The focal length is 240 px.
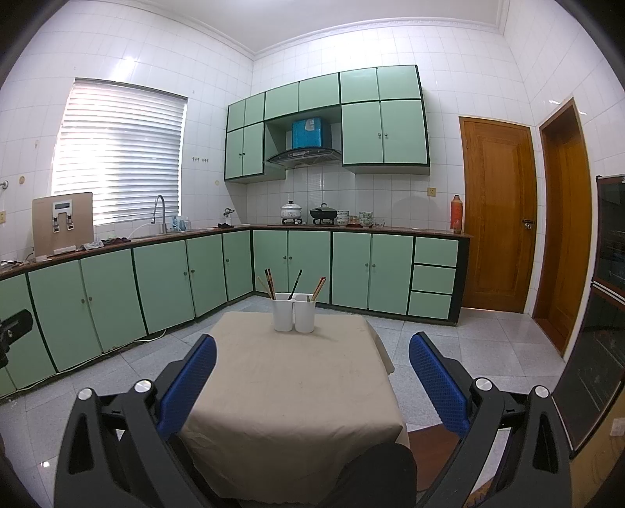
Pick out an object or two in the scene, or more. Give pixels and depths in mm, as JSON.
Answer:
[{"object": "white pot", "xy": [291, 211], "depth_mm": 2548}, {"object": "table", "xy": [289, 395], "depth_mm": 508}, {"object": "black wok", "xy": [323, 213], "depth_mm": 2370}, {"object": "wooden door", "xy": [498, 219], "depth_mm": 1872}]

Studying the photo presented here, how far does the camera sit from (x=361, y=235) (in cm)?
204.1

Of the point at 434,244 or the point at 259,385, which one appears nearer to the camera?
the point at 259,385

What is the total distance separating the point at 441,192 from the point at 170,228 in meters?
2.818

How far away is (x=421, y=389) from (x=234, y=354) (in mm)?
1048

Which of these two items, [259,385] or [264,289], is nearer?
[259,385]

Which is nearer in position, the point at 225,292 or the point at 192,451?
the point at 192,451

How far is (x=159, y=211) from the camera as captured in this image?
1992 mm

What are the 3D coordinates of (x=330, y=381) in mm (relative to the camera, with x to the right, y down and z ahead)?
(45, 297, 563)

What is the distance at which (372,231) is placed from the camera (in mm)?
1993

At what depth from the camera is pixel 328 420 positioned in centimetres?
43.0

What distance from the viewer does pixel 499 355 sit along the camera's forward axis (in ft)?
4.176

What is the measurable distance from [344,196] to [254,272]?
1329 millimetres

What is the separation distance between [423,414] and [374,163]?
1.934 m

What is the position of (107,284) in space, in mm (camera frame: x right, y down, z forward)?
(-1412, 132, 1195)

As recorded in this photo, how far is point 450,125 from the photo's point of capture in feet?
6.214

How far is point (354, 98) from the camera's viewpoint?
1870 millimetres

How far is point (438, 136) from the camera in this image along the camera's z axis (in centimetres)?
199.1
